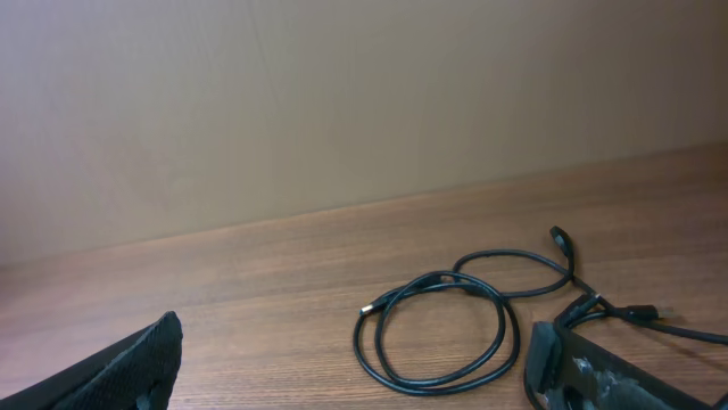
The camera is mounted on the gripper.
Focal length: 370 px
Q: Checking: how far is the point at x=589, y=73 from my camera right now (inches)? Answer in JSON.
A: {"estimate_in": 20.9}
Q: In this picture, how far from the camera is the point at x=415, y=39 (inches)? Answer in JSON.
A: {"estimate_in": 21.0}
Q: how far away is the point at x=24, y=49 from the camera in this shot
Report lengths in inches. Answer in JSON.
A: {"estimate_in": 23.6}
Q: Along the viewing direction, how far away is the point at x=54, y=21 (inches)? Answer in JSON.
A: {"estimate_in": 22.7}
Q: distance camera the point at x=39, y=25
Report lengths in inches. Answer in JSON.
A: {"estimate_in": 22.9}
Q: For this image, determine the depth of the point at x=319, y=155. Report lengths in inches. Answer in JSON.
A: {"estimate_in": 24.8}
Q: How far back from the lens is the point at x=232, y=263 (inches)? Answer in JSON.
A: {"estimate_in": 21.9}
